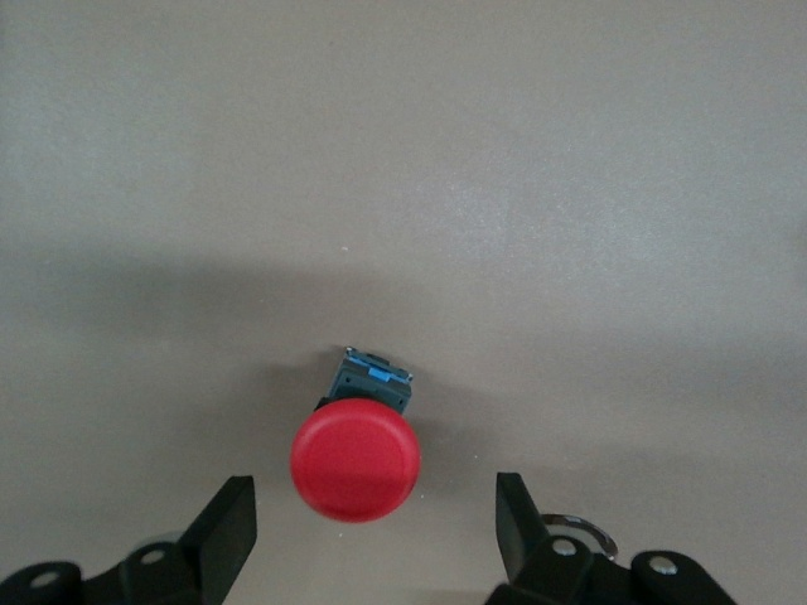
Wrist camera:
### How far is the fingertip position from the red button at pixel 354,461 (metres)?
Looks like 0.015 meters.

